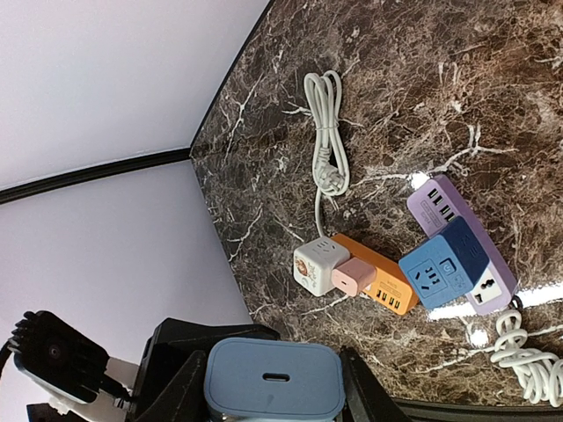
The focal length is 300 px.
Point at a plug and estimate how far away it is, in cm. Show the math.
Location: (315, 258)
Opposite edges: (304, 286), (330, 239)
Size in pixels = √((330 − 304)² + (286 − 239)²) = 54 px
True size ≈ 7.4 cm
Distance from the camera = focal length × true size / size in pixels = 300 × 7.4 / 54 = 41.1 cm
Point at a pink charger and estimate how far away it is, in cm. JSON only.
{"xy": [353, 276], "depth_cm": 35.6}
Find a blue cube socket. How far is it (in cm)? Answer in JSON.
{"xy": [444, 268], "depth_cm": 22.8}
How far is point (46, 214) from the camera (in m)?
0.685
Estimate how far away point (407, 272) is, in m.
0.264
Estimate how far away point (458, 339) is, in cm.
31.4
